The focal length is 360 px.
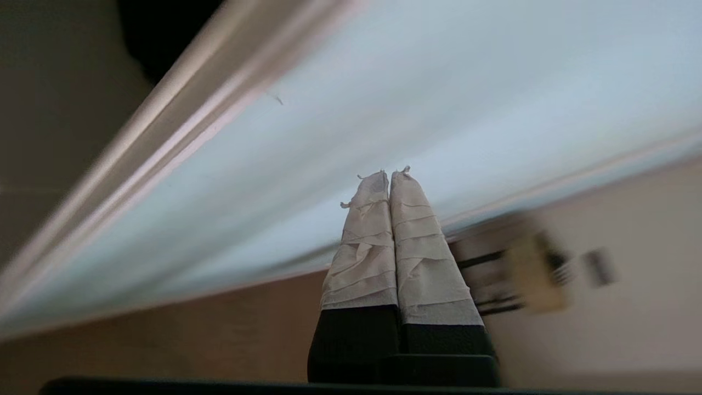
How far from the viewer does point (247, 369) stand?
3.442 feet

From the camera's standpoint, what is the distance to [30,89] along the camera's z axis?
16.54 inches

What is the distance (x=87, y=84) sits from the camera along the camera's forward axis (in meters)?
0.477

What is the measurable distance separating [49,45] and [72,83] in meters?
0.050

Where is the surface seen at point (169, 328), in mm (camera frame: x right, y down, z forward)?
(-469, 322, 925)

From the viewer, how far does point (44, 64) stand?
0.441 m

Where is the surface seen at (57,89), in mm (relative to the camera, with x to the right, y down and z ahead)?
(-367, -144, 444)

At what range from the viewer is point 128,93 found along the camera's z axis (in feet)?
1.716

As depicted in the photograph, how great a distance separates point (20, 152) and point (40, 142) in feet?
0.077

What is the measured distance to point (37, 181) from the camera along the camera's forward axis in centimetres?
39.6

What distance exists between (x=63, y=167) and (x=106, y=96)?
0.127 meters

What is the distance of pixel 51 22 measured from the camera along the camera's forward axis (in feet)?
1.517

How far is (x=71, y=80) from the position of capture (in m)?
0.461
